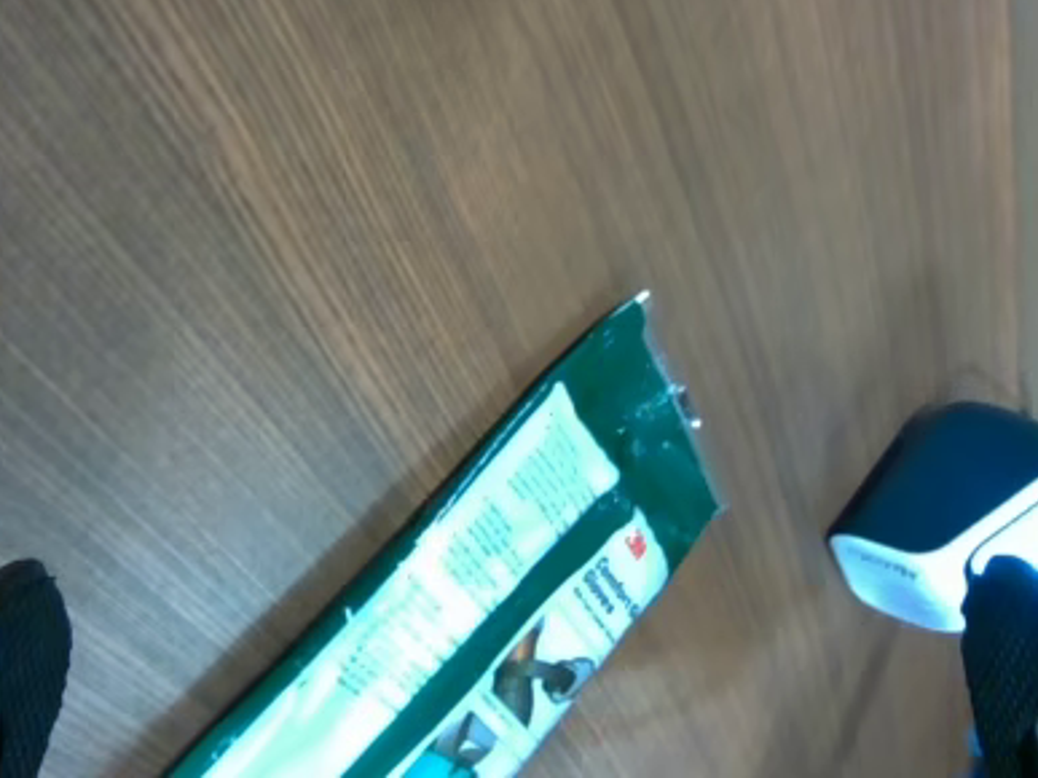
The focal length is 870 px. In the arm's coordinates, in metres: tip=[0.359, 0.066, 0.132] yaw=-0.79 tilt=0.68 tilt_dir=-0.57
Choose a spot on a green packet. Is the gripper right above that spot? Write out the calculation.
Green packet: pixel (430, 674)
Where the gripper would land: (136, 284)
Gap right in the image: about 0.073 m
Gap up in the image: about -0.145 m
Image right, in the arm's axes = (cos(yaw), sin(yaw)) = (cos(-0.79), sin(-0.79)) = (0.704, -0.710)
Image up, in the arm's axes = (-sin(yaw), cos(yaw)) = (0.710, 0.704)
Move = gap right * image right + gap up * image up = 0.073 * (0.704, -0.710) + (-0.145) * (0.710, 0.704) = (-0.052, -0.154) m
Goal = tip + move = (0.359, 0.066) + (-0.052, -0.154) = (0.307, -0.088) m
Length of the move = sqrt((-0.052)^2 + (-0.154)^2) = 0.163 m
Lined up (within 0.02 m)? 0.163 >= 0.02, so no
